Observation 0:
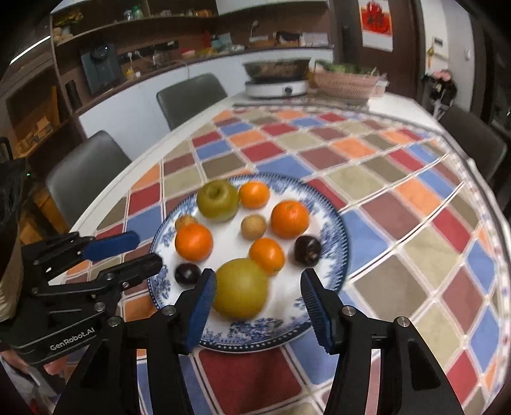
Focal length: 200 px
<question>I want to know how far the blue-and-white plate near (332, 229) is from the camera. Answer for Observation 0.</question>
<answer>18.9 cm</answer>
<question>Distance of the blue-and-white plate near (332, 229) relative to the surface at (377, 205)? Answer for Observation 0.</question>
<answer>8.5 cm</answer>
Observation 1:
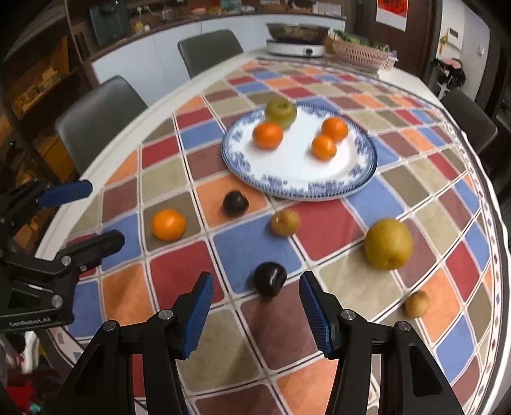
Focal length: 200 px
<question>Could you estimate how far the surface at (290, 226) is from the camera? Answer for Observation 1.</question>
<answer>17.7 cm</answer>
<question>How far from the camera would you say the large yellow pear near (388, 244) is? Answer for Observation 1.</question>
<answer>13.8 cm</answer>
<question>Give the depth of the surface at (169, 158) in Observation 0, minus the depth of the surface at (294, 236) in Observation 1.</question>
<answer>19.5 cm</answer>
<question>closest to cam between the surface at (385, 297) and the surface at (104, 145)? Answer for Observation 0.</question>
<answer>the surface at (385, 297)</answer>
